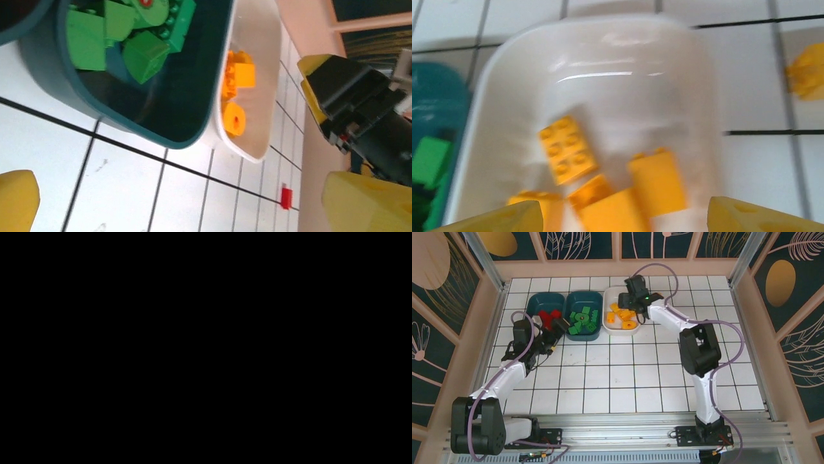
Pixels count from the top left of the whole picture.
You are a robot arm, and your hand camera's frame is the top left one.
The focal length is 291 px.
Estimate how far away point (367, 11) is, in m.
0.601
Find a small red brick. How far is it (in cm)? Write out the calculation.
Position in the image: (286, 196)
Edges: (285, 209), (286, 186)
Size in pixels = sqrt((286 - 285)^2 + (209 - 186)^2) = 23 px
Physical size: about 4.8 cm
Depth = focal length * physical size / size in pixels = 291 * 4.8 / 23 = 60.7 cm
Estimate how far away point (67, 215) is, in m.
0.215
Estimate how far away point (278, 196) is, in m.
0.607
